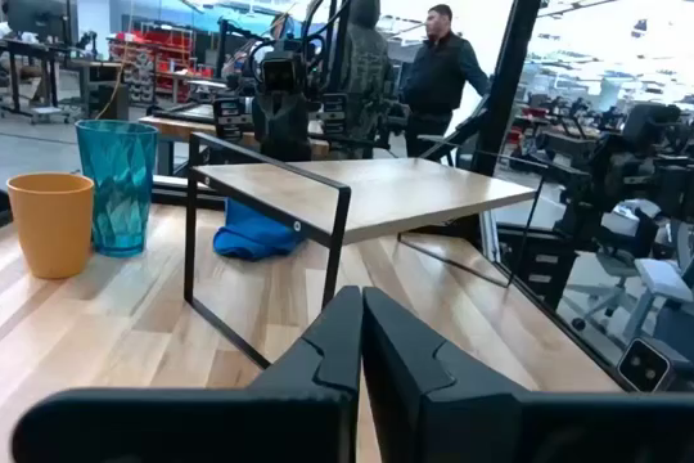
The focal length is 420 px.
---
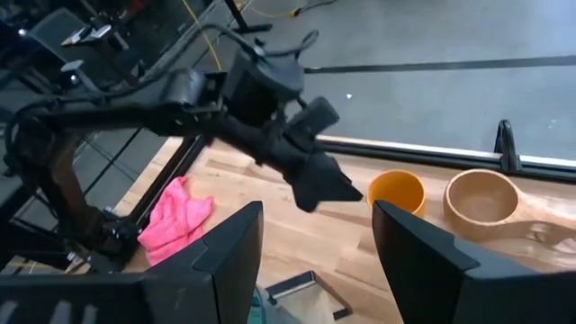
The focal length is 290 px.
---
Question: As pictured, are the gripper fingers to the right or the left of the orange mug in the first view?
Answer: Right.

